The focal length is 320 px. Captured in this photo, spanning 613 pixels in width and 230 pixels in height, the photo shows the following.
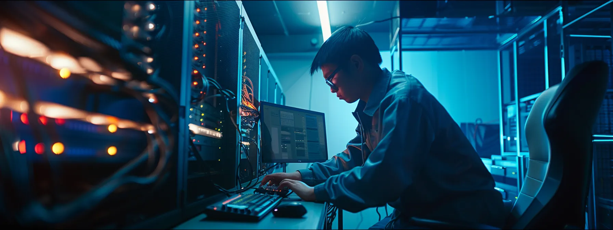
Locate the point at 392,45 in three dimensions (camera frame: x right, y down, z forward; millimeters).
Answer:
(906, -734, 3377)

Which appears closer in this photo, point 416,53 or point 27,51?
point 27,51

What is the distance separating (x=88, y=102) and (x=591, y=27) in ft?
10.5

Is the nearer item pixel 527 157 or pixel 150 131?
pixel 150 131

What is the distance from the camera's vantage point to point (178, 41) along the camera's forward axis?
30.4 inches

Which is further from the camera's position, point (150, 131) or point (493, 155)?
point (493, 155)

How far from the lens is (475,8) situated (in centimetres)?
279

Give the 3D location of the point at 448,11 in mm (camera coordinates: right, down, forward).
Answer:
(1232, -899, 2797)

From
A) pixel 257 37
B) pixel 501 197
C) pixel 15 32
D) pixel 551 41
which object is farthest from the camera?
pixel 551 41

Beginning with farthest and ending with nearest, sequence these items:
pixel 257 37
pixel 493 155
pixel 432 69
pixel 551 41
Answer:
pixel 432 69, pixel 493 155, pixel 551 41, pixel 257 37

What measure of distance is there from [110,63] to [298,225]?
0.54m

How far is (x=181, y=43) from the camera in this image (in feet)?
2.51

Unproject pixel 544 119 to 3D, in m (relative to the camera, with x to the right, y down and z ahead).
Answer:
(0.63, 0.01, 0.85)

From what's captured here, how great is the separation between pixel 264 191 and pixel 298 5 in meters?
2.79

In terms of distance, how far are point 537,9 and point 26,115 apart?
3306 mm

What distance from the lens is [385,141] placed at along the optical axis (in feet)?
2.86

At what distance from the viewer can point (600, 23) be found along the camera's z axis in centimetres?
234

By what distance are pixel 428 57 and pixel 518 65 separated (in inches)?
42.5

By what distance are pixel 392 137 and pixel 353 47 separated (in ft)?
1.62

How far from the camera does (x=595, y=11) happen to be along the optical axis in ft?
6.99

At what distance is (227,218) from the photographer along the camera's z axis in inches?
30.9

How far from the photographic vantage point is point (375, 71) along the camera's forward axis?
127 centimetres

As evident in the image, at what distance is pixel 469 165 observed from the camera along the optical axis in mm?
977
